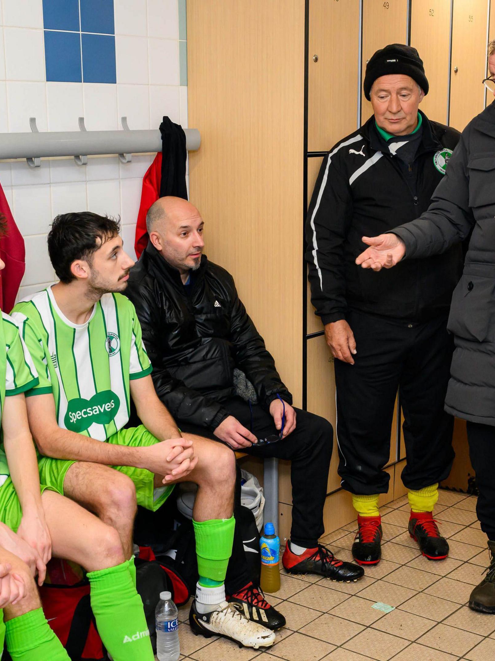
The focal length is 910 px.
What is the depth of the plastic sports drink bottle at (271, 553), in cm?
297.1
